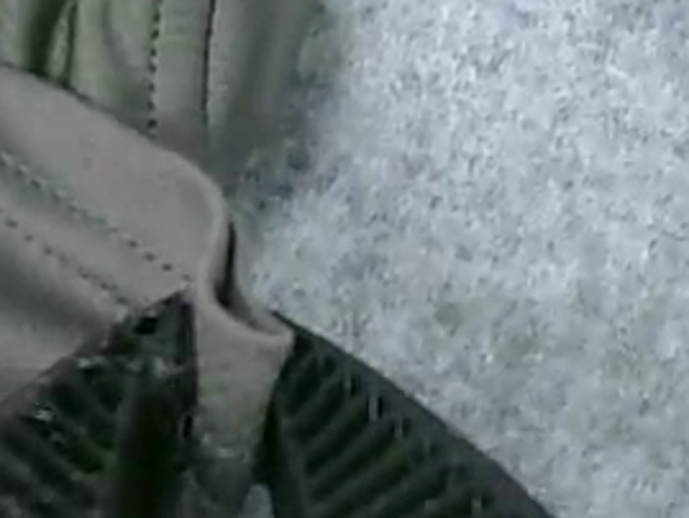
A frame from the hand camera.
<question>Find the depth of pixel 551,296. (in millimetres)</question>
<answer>185 millimetres</answer>
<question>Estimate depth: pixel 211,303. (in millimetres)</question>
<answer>130 millimetres</answer>
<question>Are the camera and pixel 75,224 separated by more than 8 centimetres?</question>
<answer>yes</answer>
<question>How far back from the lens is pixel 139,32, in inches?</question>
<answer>6.1 inches</answer>
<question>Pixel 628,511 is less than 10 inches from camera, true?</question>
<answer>yes</answer>
